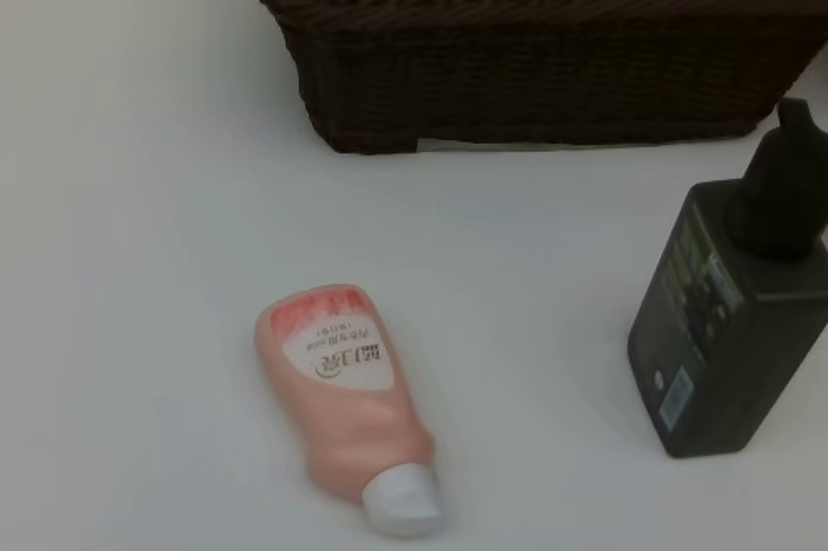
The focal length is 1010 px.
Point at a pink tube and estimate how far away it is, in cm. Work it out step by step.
Pixel: (351, 411)
Endpoints: (300, 440), (410, 395)
Span in the image = sqrt((410 - 300)^2 + (440 - 395)^2) = 119 px
Real span ≈ 4.8 cm
Distance from the camera = focal length * real span / span in the image = 1010 * 4.8 / 119 = 40.7 cm
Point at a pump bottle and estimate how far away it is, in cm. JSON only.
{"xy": [735, 328], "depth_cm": 35.3}
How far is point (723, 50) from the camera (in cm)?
47.5
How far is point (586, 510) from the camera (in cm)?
40.7
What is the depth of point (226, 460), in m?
0.42
